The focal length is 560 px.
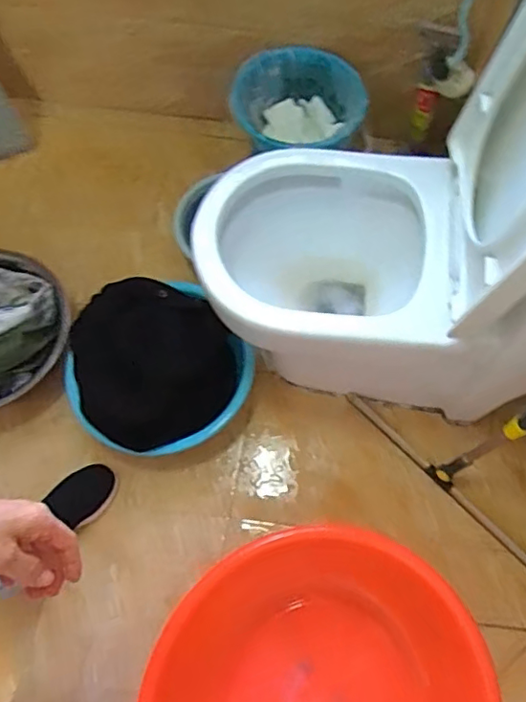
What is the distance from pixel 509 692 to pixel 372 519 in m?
0.391

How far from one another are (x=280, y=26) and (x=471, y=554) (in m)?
1.149

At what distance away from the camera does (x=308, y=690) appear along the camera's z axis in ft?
3.151

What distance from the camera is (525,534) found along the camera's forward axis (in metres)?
1.022

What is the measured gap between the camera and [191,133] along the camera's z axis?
1.478 m

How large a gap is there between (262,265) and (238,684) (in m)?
0.743

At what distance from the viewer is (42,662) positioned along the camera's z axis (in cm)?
105.0

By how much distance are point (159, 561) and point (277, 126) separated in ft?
3.169

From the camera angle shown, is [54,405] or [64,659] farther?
[54,405]

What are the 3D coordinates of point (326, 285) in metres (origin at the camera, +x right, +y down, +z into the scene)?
(0.133, -0.126, 1.076)

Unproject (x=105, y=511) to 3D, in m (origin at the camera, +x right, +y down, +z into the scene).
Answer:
(-0.289, 0.311, 1.131)

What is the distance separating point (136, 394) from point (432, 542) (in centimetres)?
62.1

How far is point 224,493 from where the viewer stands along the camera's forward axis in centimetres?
111.2

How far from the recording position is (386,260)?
1028 millimetres

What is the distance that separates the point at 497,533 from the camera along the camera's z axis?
1.017 m

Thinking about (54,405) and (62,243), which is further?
(62,243)

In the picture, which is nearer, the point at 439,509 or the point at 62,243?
the point at 439,509

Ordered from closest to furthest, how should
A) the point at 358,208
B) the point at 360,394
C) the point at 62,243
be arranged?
the point at 358,208 → the point at 360,394 → the point at 62,243

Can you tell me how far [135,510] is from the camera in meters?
1.129

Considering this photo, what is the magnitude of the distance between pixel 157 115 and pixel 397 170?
0.830 meters

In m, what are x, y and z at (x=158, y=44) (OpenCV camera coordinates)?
(-0.221, -0.688, 1.305)

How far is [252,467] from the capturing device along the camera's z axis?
1.123 m

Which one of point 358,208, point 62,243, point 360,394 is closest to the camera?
point 358,208
